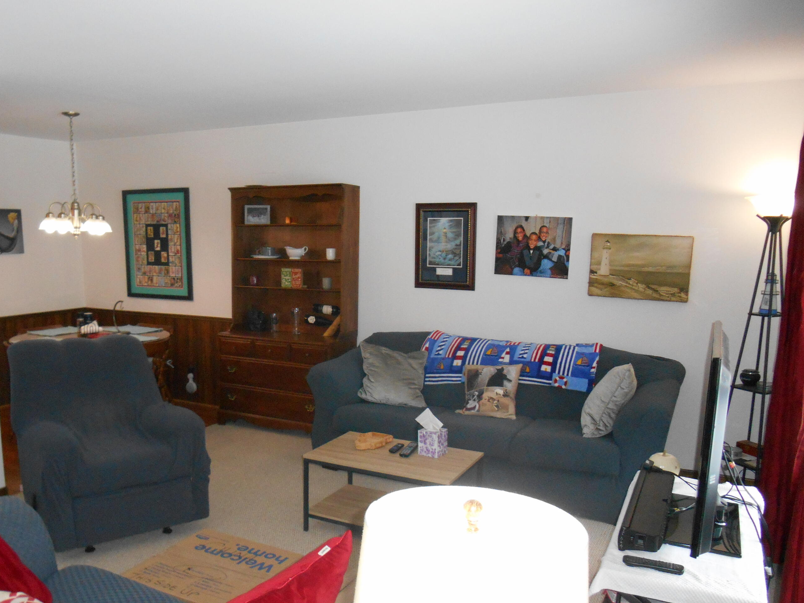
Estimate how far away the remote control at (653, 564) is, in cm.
210.1
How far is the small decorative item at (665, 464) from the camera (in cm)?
272.4
